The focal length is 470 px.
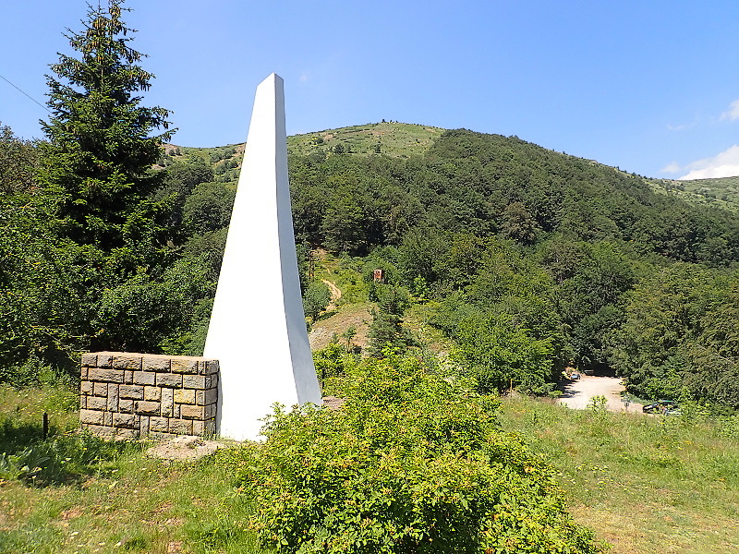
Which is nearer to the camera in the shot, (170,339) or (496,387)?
(170,339)

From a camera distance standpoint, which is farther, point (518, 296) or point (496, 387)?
point (518, 296)

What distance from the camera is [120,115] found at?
1047 centimetres

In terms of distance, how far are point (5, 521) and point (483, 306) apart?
27300mm

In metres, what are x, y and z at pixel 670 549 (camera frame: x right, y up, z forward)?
(2.70, -2.45, 4.26)

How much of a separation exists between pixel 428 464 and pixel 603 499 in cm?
365

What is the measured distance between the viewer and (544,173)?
73.9m

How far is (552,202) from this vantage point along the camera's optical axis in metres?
65.9

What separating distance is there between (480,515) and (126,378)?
5.21 metres

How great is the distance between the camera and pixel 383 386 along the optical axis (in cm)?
455

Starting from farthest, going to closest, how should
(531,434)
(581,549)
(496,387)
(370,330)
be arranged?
(370,330) > (496,387) > (531,434) > (581,549)

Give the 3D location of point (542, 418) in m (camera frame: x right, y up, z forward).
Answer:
(3.26, -2.67, 8.94)

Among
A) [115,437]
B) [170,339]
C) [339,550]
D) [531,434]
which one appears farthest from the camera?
[170,339]

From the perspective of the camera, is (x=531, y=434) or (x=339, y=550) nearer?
(x=339, y=550)

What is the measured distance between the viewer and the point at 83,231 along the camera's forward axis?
9.88 meters

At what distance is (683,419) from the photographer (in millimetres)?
8883

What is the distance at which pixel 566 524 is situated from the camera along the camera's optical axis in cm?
323

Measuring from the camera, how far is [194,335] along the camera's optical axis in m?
20.5

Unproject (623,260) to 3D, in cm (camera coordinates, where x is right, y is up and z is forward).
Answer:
(2471, 158, 4622)

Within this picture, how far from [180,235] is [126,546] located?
28.6ft

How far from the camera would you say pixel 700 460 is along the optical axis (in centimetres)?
681

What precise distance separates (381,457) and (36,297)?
6.54m

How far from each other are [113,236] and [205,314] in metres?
14.8
